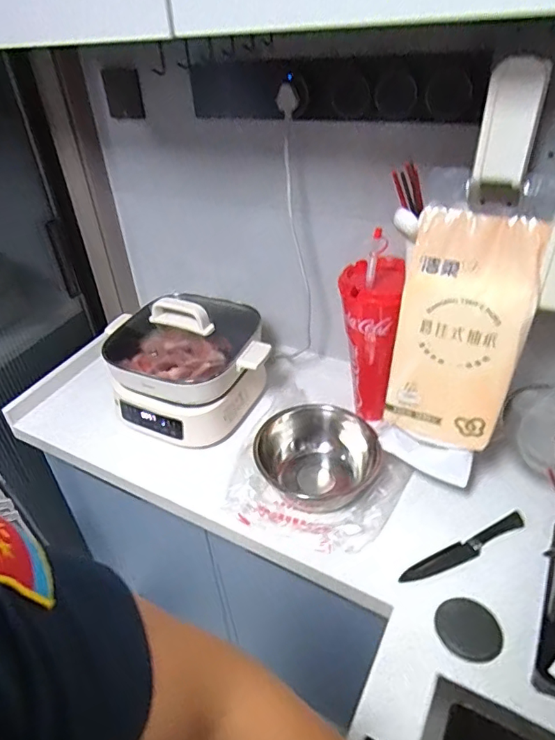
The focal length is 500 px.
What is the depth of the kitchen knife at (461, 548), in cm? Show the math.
Edges: (400, 583), (523, 518)
True size parallel to the image plane: about 21.2 cm
Apparent size = sqrt((523 - 400)^2 + (583 - 518)^2) = 139 px
Distance = focal length * true size / apparent size = 500 * 21.2 / 139 = 76.3 cm
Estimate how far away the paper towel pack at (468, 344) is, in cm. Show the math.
Edges: (484, 214), (442, 447)
True size parallel to the image plane: about 32.6 cm
Apparent size = sqrt((484 - 442)^2 + (447 - 214)^2) = 237 px
Distance = focal length * true size / apparent size = 500 * 32.6 / 237 = 68.8 cm
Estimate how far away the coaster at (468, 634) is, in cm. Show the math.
Edges: (435, 629), (501, 629)
True size parallel to the image plane: about 8.9 cm
Apparent size = 501 - 435 = 66 px
Distance = focal length * true size / apparent size = 500 * 8.9 / 66 = 67.4 cm
